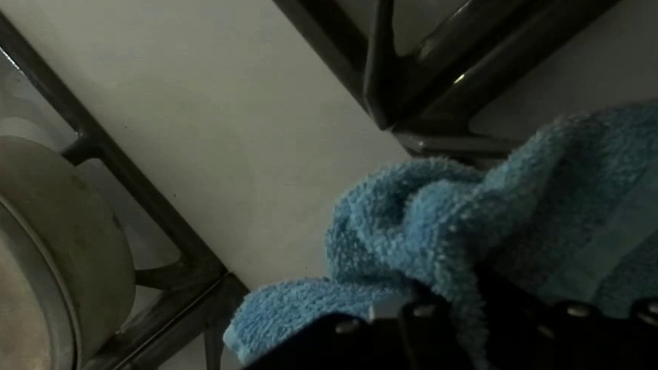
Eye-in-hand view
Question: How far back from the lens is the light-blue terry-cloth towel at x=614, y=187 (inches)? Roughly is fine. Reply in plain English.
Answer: Relative to the camera, the light-blue terry-cloth towel at x=614, y=187 sits at a depth of 6 in.

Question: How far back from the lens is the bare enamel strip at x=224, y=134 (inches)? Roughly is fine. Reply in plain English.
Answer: Relative to the camera, the bare enamel strip at x=224, y=134 sits at a depth of 12 in.

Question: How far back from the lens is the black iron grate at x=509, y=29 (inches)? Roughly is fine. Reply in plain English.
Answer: Relative to the camera, the black iron grate at x=509, y=29 sits at a depth of 9 in.

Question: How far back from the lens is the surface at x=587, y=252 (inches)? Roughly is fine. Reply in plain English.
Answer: Relative to the camera, the surface at x=587, y=252 sits at a depth of 6 in.

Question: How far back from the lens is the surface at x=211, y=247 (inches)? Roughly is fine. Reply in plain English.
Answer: Relative to the camera, the surface at x=211, y=247 sits at a depth of 14 in.

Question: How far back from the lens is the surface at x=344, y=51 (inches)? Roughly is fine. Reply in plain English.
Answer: Relative to the camera, the surface at x=344, y=51 sits at a depth of 10 in.

